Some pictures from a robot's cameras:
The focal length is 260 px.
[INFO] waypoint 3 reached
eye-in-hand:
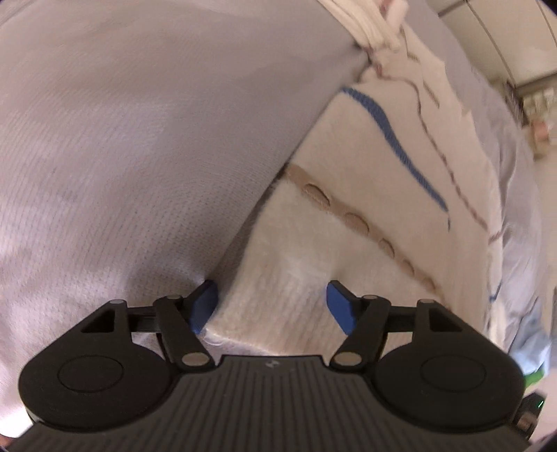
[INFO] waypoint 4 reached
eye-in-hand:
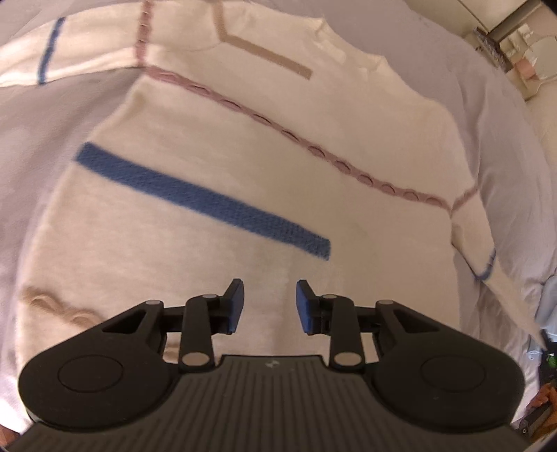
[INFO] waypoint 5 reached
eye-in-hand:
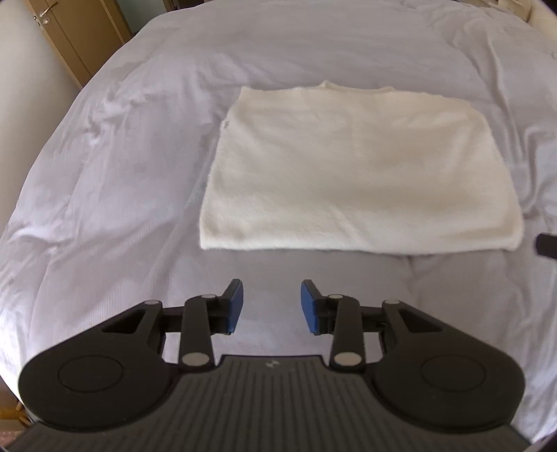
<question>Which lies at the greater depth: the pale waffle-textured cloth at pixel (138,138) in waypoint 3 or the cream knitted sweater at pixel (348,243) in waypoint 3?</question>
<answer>cream knitted sweater</answer>
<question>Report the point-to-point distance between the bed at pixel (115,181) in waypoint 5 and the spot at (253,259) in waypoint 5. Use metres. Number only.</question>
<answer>0.282</answer>
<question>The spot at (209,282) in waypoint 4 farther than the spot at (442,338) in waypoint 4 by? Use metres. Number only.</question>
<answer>0.118</answer>
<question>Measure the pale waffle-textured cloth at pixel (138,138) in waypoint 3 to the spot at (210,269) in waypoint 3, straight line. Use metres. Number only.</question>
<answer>0.079</answer>
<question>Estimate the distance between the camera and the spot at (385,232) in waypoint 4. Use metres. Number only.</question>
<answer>0.259</answer>
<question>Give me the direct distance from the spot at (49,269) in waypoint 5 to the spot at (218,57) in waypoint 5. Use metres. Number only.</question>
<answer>0.531</answer>
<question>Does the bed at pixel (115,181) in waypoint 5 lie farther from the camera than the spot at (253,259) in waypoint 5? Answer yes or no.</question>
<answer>Yes</answer>
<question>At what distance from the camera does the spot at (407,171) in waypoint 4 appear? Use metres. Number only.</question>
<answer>0.304</answer>
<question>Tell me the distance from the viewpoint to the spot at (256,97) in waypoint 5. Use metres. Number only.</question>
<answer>0.408</answer>
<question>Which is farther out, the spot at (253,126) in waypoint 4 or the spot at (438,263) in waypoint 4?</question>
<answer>spot at (438,263) in waypoint 4</answer>
